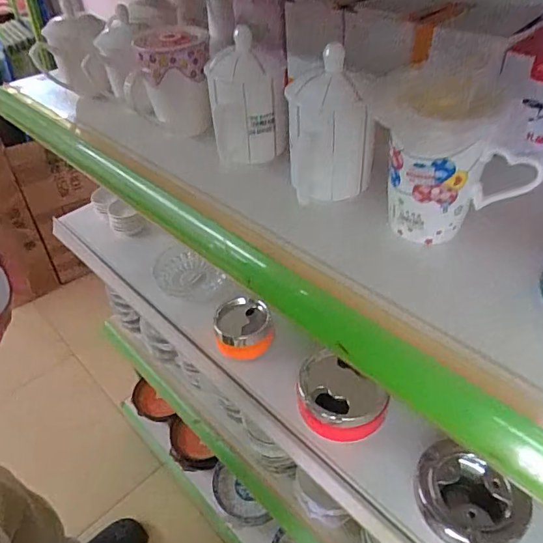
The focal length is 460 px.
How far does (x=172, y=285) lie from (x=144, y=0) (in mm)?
465

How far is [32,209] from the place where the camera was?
1.89m

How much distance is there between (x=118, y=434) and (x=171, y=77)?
4.233 feet

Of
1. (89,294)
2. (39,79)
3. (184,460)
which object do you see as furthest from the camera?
(89,294)

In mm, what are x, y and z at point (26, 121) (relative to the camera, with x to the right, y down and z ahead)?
(-399, -245, 757)

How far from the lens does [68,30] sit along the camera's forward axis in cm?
70.3

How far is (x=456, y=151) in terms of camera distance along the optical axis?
0.35 meters

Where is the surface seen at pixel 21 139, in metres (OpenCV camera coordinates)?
(-0.893, -0.471, 1.661)

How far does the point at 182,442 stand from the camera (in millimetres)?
1209

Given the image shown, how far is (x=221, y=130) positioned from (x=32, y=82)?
48.0 cm

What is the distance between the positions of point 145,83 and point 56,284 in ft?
5.61

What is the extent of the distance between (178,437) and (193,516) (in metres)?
0.28

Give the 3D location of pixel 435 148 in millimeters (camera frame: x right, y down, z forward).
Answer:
(123, -92, 348)

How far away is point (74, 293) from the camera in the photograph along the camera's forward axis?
6.477 ft

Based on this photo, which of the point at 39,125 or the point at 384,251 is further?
the point at 39,125

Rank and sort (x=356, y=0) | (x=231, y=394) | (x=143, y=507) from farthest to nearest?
(x=143, y=507), (x=231, y=394), (x=356, y=0)

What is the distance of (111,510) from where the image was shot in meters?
1.36

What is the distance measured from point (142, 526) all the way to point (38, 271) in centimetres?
121.5

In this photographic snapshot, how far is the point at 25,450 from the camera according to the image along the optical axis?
1.54 metres

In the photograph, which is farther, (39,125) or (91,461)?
(91,461)

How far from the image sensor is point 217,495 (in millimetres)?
1139

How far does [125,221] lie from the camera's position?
902 mm

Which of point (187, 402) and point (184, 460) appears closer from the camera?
point (187, 402)
